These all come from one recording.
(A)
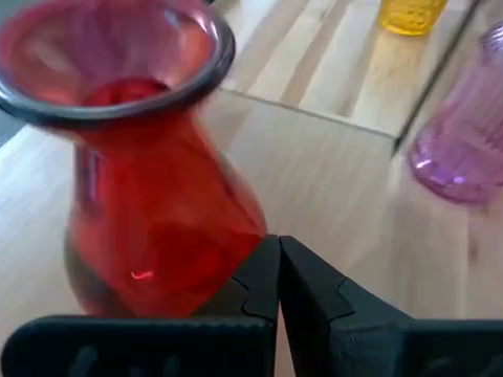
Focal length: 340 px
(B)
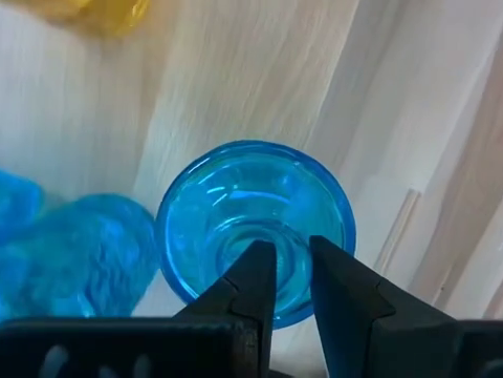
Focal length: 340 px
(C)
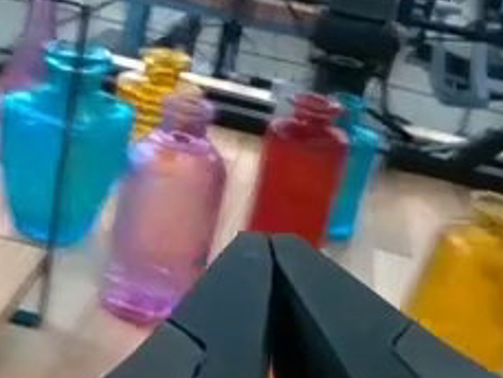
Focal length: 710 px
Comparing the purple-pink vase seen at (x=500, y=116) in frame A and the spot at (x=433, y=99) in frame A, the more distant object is the spot at (x=433, y=99) in frame A.
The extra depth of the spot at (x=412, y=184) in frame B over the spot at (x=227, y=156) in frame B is 11.8 cm.
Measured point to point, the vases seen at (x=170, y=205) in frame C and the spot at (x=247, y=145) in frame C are 34.7 cm apart.
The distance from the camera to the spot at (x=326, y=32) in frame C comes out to 70.3 cm.
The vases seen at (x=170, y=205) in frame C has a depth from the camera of 39.2 cm.
